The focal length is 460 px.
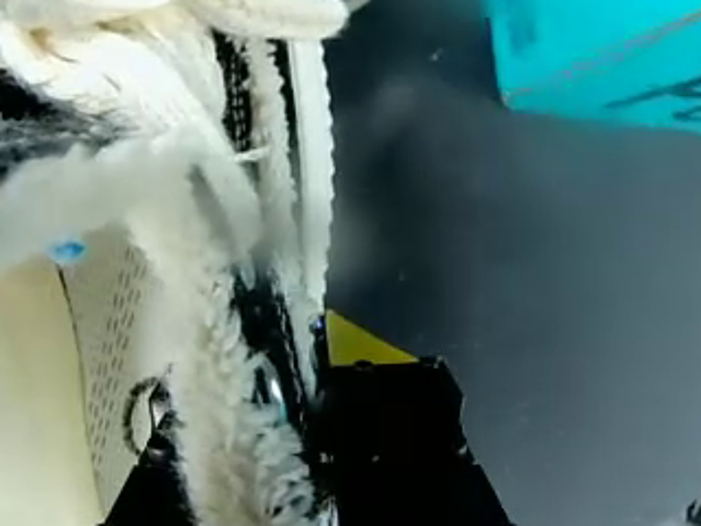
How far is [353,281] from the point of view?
0.213m

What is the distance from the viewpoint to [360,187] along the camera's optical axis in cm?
21.0

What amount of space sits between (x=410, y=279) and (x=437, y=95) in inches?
3.60

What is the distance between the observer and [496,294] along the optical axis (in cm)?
23.5

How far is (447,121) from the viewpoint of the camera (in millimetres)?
219

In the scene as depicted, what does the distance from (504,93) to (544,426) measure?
0.195 m

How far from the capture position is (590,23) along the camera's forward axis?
149mm

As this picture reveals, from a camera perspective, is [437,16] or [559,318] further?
[559,318]

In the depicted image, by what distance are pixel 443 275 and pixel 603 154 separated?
131 mm

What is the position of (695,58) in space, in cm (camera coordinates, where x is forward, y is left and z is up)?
(12.9, -13.7, 6.7)

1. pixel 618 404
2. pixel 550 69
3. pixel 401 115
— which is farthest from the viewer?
pixel 618 404

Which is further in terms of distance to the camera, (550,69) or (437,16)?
(437,16)

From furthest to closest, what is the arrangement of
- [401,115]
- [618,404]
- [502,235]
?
[618,404] > [502,235] > [401,115]

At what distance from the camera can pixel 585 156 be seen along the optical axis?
0.245 m

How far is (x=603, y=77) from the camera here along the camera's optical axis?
0.168 m

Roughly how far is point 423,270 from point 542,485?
0.176 metres

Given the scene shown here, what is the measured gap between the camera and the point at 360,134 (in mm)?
208

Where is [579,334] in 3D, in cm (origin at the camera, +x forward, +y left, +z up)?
(25.4, -13.7, -4.9)

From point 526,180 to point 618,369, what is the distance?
0.150 metres

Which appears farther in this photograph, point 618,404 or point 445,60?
point 618,404

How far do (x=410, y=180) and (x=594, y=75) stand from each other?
9.9 cm

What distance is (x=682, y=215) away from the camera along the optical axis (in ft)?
0.909

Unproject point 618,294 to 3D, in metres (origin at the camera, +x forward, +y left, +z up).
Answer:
(0.261, -0.170, -0.030)
